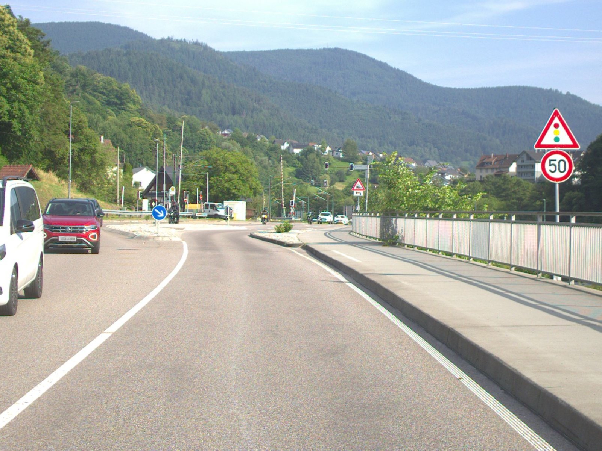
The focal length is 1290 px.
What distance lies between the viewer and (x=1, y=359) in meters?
12.2

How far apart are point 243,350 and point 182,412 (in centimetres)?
387

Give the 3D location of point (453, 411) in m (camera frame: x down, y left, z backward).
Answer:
(1.37, -1.13, -9.55)

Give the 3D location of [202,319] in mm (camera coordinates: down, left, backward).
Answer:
(1200, 1259, -16557)

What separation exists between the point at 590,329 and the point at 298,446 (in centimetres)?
633

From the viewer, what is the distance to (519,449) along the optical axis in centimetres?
794

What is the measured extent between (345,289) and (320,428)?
14.1 m

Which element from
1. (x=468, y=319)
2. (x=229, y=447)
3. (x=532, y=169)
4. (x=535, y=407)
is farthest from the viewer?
(x=532, y=169)

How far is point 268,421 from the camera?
29.6 ft

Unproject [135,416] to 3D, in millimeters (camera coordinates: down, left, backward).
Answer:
(1355, 1182, -9182)

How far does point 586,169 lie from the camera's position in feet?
76.1

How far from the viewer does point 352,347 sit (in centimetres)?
1369

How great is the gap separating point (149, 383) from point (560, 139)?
1406cm

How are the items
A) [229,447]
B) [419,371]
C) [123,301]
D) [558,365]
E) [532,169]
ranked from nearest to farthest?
1. [229,447]
2. [558,365]
3. [419,371]
4. [123,301]
5. [532,169]

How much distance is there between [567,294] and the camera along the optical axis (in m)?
18.9

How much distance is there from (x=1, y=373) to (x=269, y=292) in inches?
409

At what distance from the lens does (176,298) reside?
2001 centimetres

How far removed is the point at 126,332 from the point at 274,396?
197 inches

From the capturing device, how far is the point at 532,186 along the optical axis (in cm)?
2326

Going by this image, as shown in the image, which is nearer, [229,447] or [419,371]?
[229,447]

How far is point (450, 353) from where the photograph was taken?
1312 cm

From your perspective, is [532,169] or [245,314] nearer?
[245,314]

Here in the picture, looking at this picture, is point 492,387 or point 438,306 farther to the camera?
point 438,306
